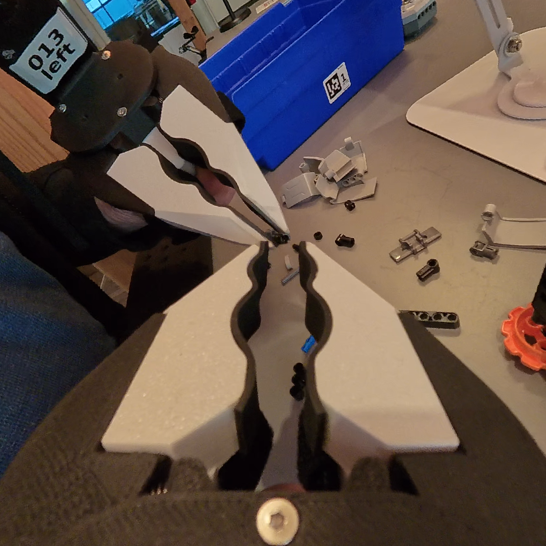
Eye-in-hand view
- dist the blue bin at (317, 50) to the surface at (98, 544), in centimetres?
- Around 46.6 cm
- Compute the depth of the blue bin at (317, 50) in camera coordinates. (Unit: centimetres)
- Around 40.5 cm
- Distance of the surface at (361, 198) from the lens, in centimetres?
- Around 32.9 cm
